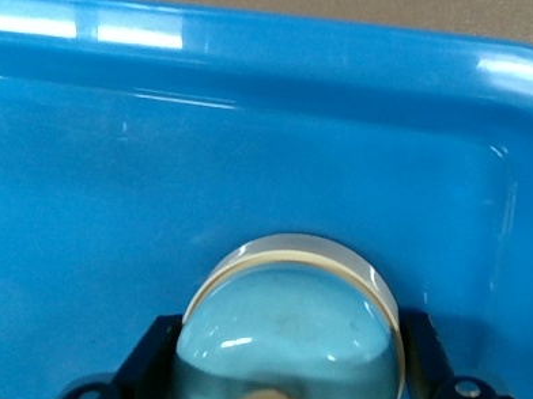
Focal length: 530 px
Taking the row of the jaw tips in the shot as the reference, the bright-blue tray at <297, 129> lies above it.
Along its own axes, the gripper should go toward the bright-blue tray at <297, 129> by 2 millimetres right and 65 millimetres up.
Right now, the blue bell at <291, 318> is 46 millimetres from the gripper tips.
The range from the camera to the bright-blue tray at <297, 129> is 153 millimetres.
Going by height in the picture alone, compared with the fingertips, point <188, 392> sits lower.
